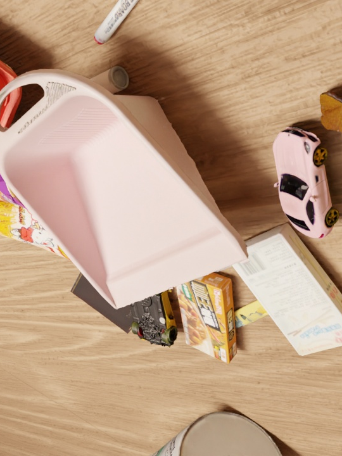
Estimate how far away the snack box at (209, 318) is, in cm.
80.8
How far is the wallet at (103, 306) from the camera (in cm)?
94.2
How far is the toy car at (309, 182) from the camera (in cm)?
57.2
